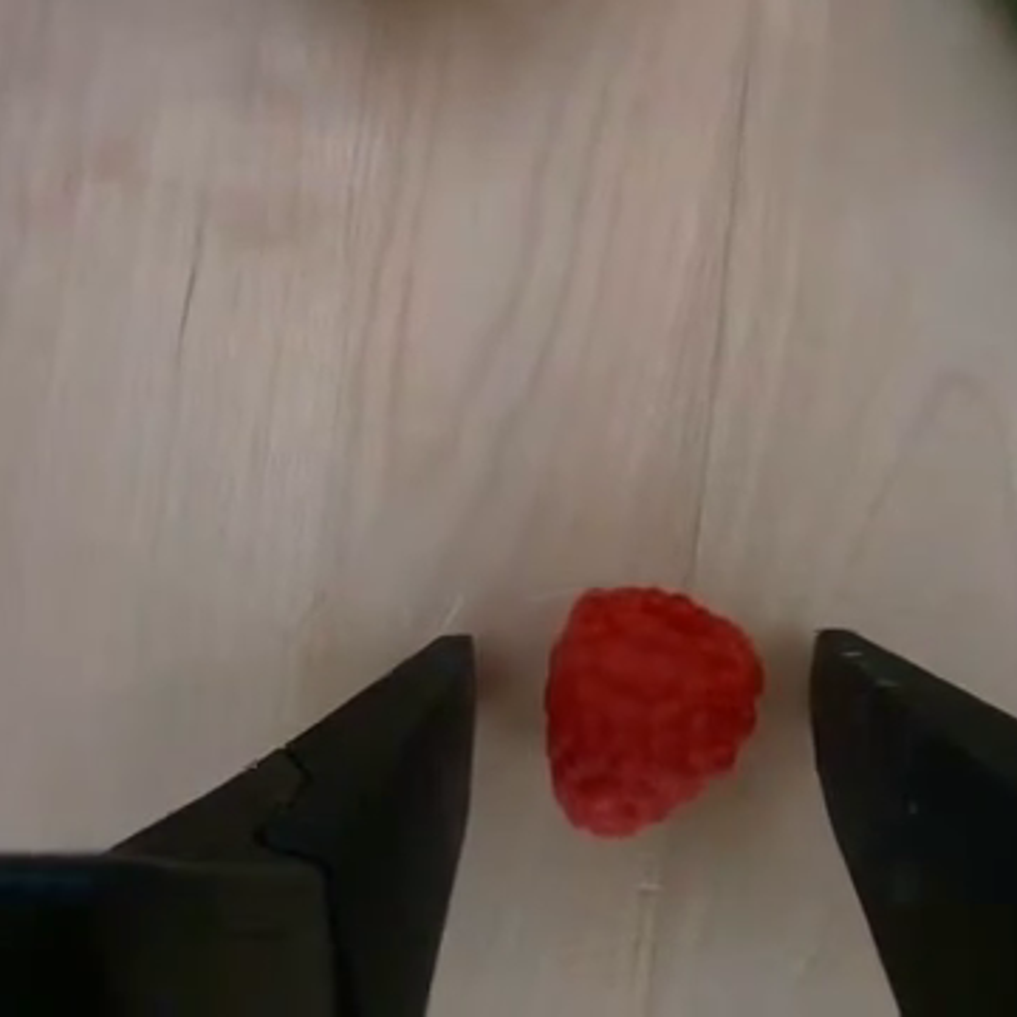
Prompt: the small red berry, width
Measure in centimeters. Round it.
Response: 2 cm.

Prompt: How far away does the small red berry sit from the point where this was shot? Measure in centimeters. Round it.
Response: 10 cm.

